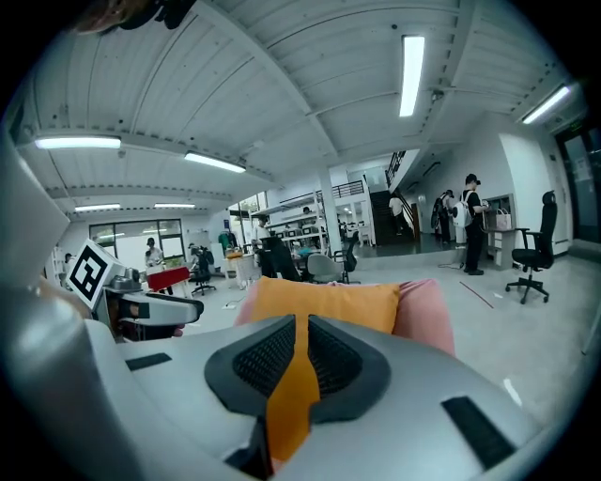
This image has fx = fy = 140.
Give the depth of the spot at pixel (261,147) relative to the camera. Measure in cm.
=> Close to 236.7 centimetres.
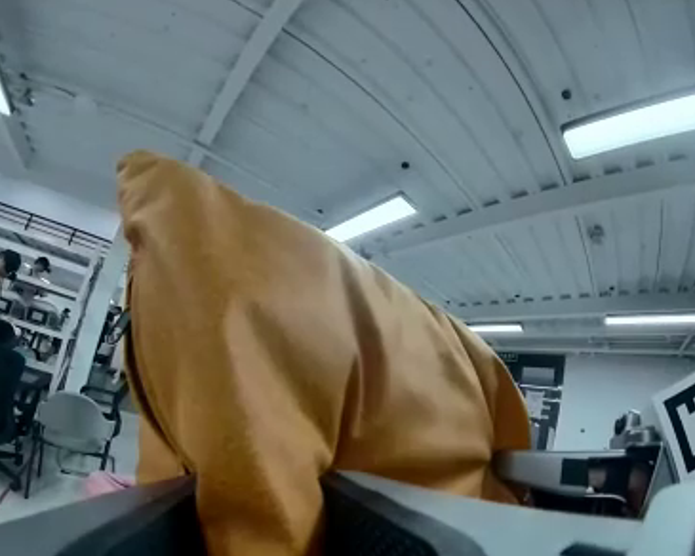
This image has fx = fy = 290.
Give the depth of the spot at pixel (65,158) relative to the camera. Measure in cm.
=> Close to 211.9 centimetres.
